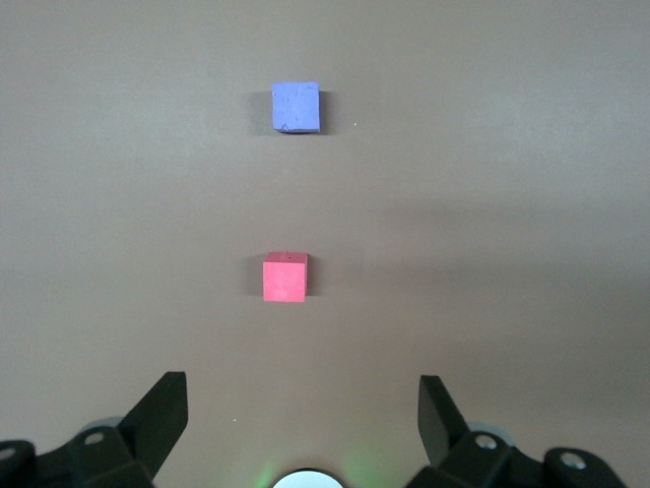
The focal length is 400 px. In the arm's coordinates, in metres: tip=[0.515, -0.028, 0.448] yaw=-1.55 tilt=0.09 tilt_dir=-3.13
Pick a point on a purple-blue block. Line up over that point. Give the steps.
Purple-blue block: at (297, 111)
Spot straight below the gripper: (321, 236)
Gap right in the picture: about -0.026 m
Gap up in the picture: about 0.176 m
Picture right, in the arm's axes = (cos(yaw), sin(yaw)) = (cos(-1.55), sin(-1.55)) = (0.021, -1.000)
Picture up, in the arm's axes = (-sin(yaw), cos(yaw)) = (1.000, 0.021)
Move = gap right * picture right + gap up * picture up = -0.026 * (0.021, -1.000) + 0.176 * (1.000, 0.021) = (0.175, 0.030) m
New position = tip + move = (0.515, -0.028) + (0.175, 0.030) = (0.690, 0.002) m
Length of the move = sqrt(0.175^2 + 0.030^2) = 0.178 m
Lined up before the move (within 0.02 m)? 0.178 >= 0.02, so no
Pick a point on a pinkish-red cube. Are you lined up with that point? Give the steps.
Pinkish-red cube: at (285, 268)
Spot straight below the gripper: (321, 236)
Gap right in the picture: about -0.051 m
Gap up in the picture: about -0.038 m
Picture right, in the arm's axes = (cos(yaw), sin(yaw)) = (cos(-1.55), sin(-1.55)) = (0.021, -1.000)
Picture up, in the arm's axes = (-sin(yaw), cos(yaw)) = (1.000, 0.021)
Move = gap right * picture right + gap up * picture up = -0.051 * (0.021, -1.000) + (-0.038) * (1.000, 0.021) = (-0.039, 0.050) m
New position = tip + move = (0.515, -0.028) + (-0.039, 0.050) = (0.476, 0.022) m
Length of the move = sqrt((-0.039)^2 + 0.050^2) = 0.063 m
Lined up (within 0.02 m)? 0.063 >= 0.02, so no
